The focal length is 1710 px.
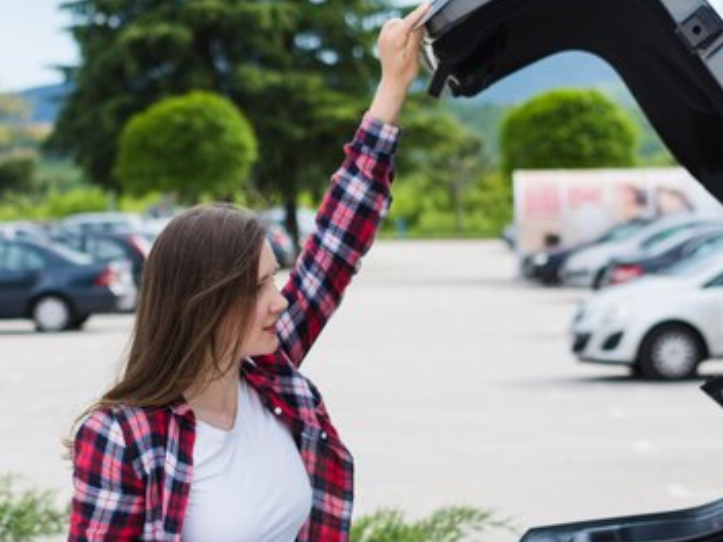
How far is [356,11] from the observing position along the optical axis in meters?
63.8

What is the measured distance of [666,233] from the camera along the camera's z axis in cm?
2864

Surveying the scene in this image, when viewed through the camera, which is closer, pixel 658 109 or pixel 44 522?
pixel 658 109

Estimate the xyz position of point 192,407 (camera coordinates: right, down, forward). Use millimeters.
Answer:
(-262, 211, 2648)

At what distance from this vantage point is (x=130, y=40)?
61400mm

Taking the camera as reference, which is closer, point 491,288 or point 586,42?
point 586,42

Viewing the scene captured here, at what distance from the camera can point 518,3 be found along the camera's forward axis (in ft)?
7.98

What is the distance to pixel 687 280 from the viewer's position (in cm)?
1685

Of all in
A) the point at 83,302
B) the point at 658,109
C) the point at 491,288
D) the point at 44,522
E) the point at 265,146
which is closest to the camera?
the point at 658,109

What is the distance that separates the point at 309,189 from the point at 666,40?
204 feet

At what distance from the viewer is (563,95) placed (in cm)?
5409

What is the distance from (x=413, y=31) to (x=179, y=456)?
2.51 feet

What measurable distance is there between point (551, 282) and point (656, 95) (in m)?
32.5

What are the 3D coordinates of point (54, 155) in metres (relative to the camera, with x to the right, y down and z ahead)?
(-11.86, -4.48, 66.57)

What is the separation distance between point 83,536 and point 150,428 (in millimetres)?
190

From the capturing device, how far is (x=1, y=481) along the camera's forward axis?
231 inches

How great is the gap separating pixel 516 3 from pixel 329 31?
6238 cm

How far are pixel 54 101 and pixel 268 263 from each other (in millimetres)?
66242

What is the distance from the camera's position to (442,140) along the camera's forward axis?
61.5 meters

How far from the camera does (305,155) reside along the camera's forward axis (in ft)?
206

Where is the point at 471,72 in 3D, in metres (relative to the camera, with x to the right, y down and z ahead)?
(0.18, -0.33, 2.81)

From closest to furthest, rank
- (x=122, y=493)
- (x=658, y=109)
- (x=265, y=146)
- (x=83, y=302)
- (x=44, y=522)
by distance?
(x=122, y=493) < (x=658, y=109) < (x=44, y=522) < (x=83, y=302) < (x=265, y=146)

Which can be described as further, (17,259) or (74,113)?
(74,113)
